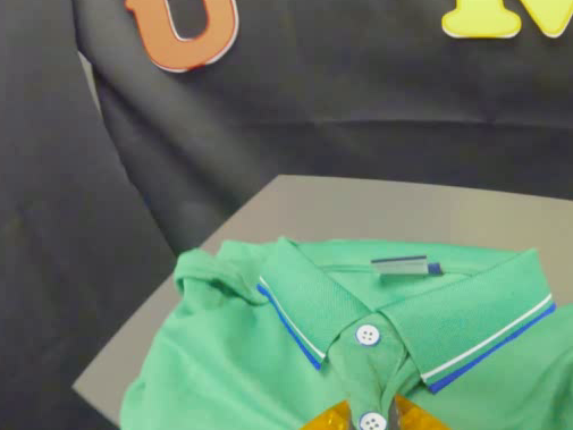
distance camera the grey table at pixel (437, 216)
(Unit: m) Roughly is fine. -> 0.26 m
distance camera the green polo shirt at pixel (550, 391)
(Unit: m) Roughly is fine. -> 0.10 m
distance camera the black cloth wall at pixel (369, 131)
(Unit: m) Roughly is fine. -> 0.62 m
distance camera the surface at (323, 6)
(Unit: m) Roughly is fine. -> 0.51 m
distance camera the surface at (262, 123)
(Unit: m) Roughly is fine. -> 0.71 m
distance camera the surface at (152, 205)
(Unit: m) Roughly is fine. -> 0.98 m
